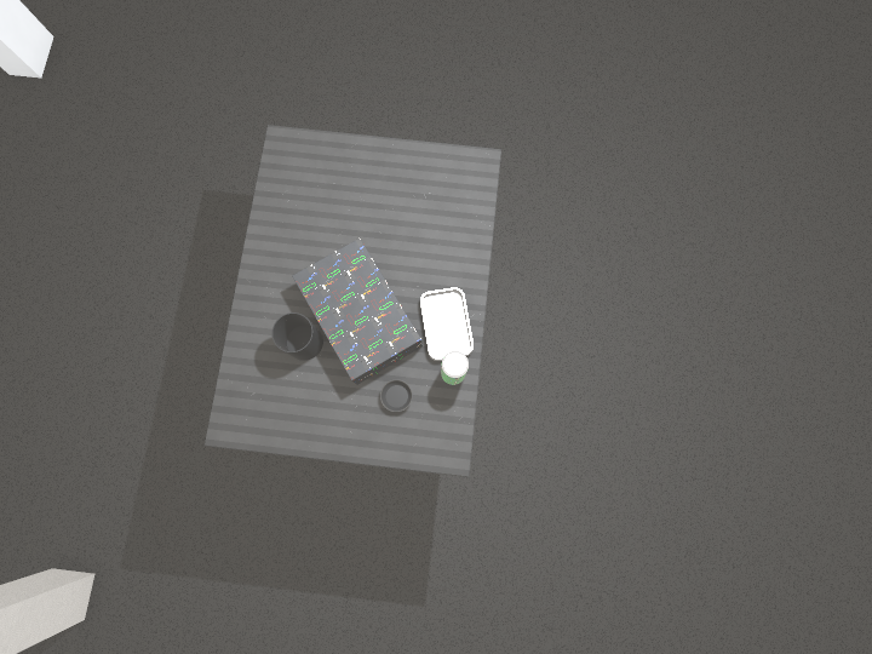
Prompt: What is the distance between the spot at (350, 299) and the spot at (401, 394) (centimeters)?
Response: approx. 23.0 cm

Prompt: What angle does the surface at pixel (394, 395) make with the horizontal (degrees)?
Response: approx. 1 deg

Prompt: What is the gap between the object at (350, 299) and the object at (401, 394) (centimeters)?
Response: approx. 3.1 cm

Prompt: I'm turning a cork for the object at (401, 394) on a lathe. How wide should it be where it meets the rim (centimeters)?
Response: approx. 6.6 cm

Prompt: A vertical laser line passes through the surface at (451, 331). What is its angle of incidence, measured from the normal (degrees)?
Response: approx. 0 deg

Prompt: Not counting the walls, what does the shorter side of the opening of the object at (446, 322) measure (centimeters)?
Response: approx. 8.9 cm

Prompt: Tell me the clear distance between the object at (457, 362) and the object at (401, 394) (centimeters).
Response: approx. 7.1 cm

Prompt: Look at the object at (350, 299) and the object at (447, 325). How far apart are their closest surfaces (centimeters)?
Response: approx. 1.1 cm

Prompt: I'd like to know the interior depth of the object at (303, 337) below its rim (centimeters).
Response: approx. 10.6 cm

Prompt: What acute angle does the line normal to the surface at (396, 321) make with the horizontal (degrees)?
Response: approx. 90 deg

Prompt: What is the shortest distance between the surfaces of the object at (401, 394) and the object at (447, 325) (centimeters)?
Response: approx. 7.7 cm

